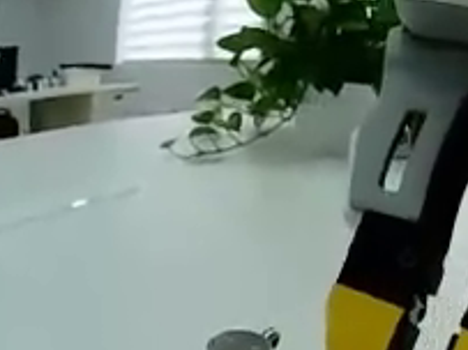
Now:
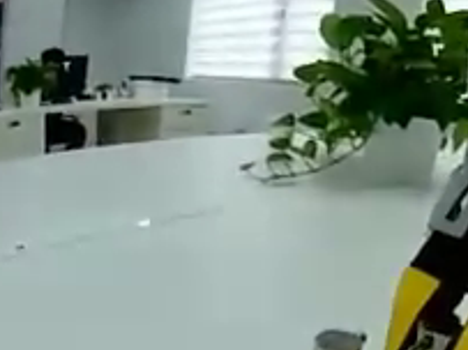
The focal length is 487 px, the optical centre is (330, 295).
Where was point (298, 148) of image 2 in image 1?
[223, 121]
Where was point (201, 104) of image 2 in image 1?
[133, 88]
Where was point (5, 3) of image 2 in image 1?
out of view
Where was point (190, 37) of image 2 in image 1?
[121, 22]
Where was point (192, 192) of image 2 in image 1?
[109, 175]
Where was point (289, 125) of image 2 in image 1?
[214, 99]
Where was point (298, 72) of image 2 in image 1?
[224, 43]
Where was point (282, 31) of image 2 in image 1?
[214, 10]
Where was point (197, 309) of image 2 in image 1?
[97, 307]
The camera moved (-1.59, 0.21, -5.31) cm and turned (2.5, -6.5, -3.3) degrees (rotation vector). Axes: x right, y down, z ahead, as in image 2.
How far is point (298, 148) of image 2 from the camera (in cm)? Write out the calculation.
In image 1: (223, 121)
Lens distortion: too large to triangulate
Estimated depth ≈ 76.7 cm
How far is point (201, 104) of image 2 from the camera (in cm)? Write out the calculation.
In image 1: (133, 88)
Lens distortion: too large to triangulate
Estimated depth ≈ 323.6 cm
